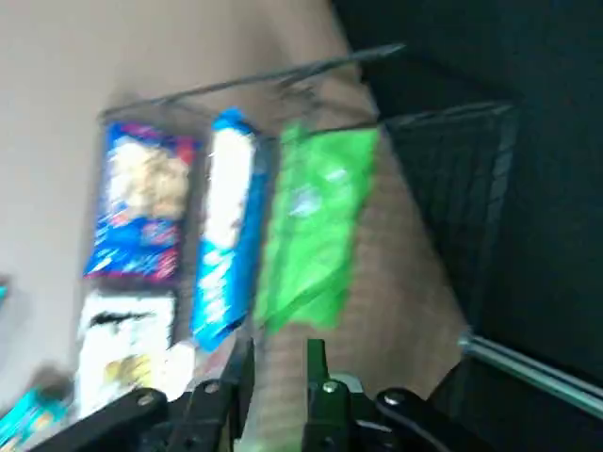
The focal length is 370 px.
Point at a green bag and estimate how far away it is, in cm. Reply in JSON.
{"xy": [323, 184], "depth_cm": 19.7}
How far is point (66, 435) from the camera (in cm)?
8.8
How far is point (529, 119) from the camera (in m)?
0.500
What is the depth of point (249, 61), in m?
0.561
